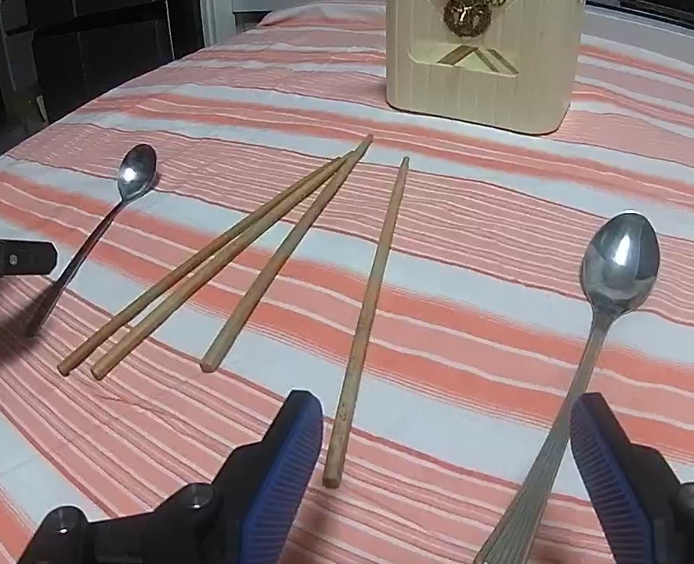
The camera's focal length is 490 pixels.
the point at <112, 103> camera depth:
20.3 in
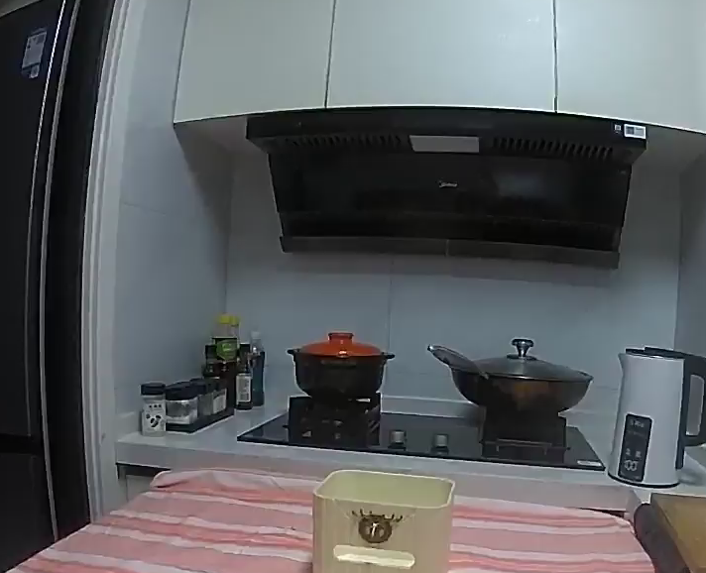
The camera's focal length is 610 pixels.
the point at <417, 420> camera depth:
58.2 in
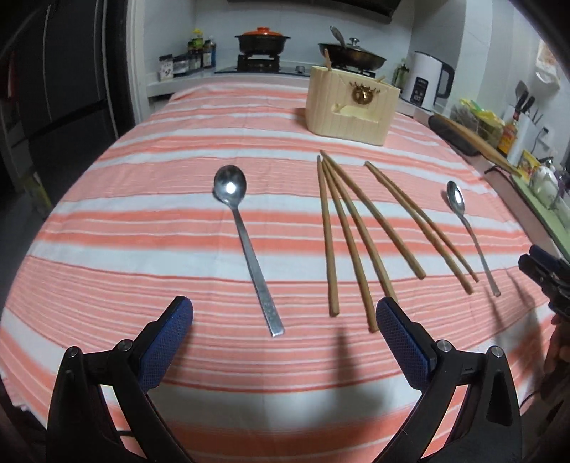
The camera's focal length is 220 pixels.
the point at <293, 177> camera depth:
10.3 in
